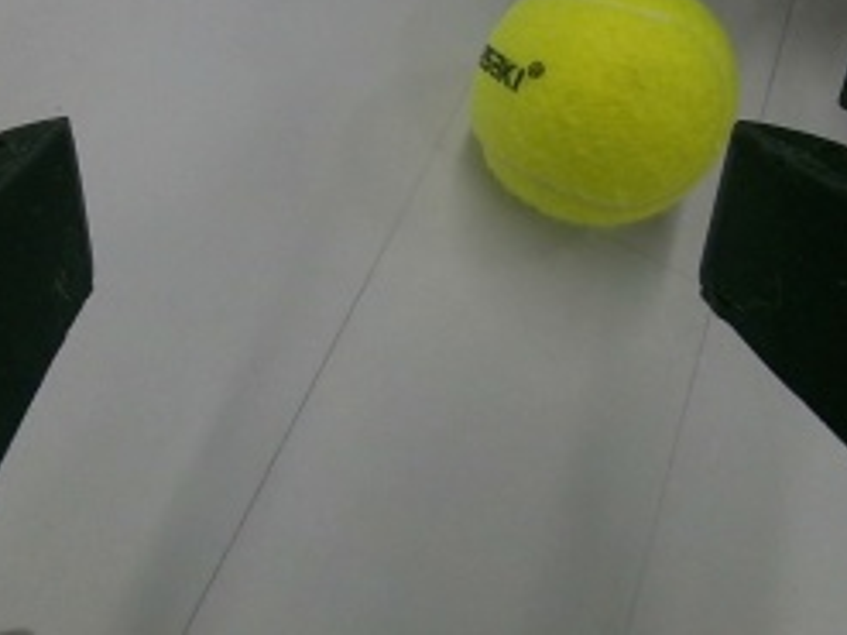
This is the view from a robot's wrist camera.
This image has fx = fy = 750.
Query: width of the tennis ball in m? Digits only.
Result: 0.064
